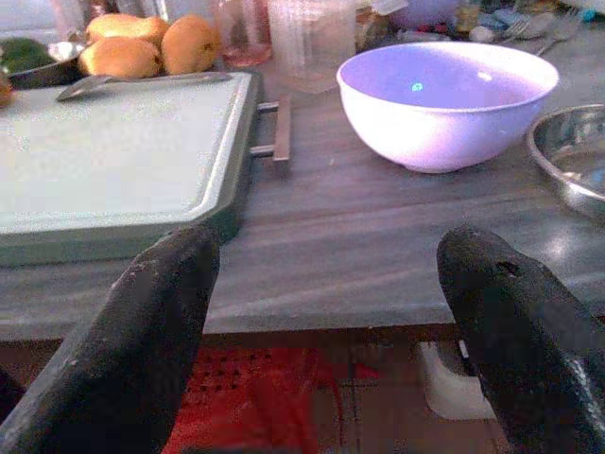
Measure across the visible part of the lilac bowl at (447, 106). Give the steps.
Actual span ≈ 11.4 cm
Edge pixels: (345, 111), (542, 103)
Apparent span = √((542 − 345)² + (111 − 103)²) = 197 px
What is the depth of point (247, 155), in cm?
28.5
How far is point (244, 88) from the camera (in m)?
0.380
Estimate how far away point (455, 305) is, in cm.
9.1
